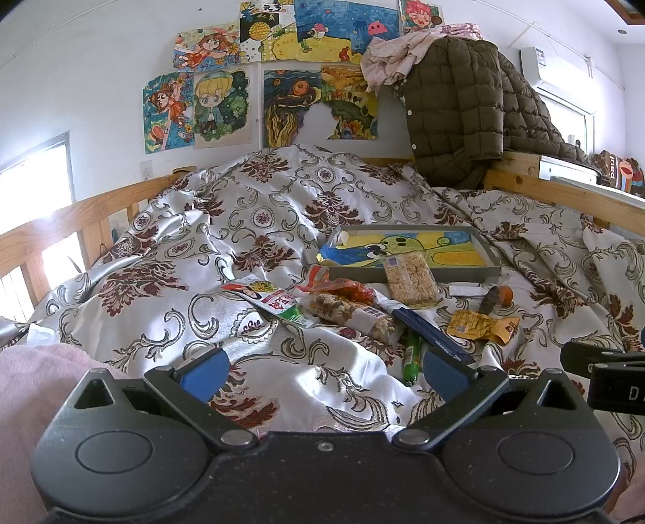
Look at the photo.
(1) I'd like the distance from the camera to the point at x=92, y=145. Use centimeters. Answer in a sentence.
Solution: The depth of the point at x=92, y=145 is 103.7 centimeters.
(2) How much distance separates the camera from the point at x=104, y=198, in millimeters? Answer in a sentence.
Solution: In this image, the depth of the point at x=104, y=198 is roughly 537 millimeters.
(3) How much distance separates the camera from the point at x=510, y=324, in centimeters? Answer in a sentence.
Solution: The point at x=510, y=324 is at a depth of 36.7 centimeters.
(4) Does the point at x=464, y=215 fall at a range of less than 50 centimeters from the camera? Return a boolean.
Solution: false
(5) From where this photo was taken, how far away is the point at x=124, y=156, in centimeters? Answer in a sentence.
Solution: Relative to the camera, the point at x=124, y=156 sits at a depth of 110.4 centimeters.
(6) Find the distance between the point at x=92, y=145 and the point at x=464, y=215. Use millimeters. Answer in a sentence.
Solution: Between the point at x=92, y=145 and the point at x=464, y=215, the distance is 1637 millimeters.
